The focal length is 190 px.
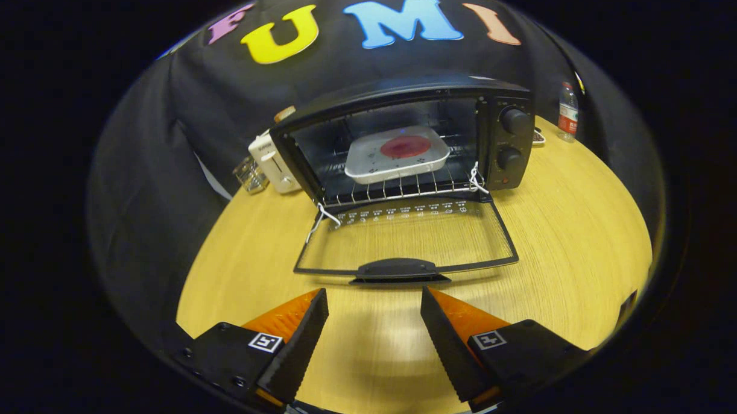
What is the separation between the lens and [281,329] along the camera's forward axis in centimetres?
8.0

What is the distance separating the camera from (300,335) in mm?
78

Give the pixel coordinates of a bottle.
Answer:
(567, 111)

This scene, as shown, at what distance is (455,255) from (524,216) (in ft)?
0.424

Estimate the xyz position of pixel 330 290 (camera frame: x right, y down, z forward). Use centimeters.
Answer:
(-4.8, 11.8, 21.6)

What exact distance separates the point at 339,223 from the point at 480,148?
24.2 cm

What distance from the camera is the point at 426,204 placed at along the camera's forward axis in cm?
28.7

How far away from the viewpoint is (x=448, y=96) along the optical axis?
164 mm

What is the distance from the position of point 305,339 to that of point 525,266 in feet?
0.770

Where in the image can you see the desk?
[565, 234]

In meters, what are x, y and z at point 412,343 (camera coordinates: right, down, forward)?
(0.042, 0.156, 0.143)

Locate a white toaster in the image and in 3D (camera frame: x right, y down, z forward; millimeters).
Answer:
[274, 163], at (-192, -103, 354)

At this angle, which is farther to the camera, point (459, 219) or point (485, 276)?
point (459, 219)

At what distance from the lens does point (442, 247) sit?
224mm

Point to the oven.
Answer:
(408, 142)

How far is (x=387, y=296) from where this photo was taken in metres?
0.194

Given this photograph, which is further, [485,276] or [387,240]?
[387,240]

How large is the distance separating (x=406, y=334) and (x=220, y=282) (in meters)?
0.350

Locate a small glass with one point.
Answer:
(249, 175)

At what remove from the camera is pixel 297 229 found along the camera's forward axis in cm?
32.8

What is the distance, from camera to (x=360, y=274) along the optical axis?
19.0cm

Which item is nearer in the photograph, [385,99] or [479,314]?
[479,314]
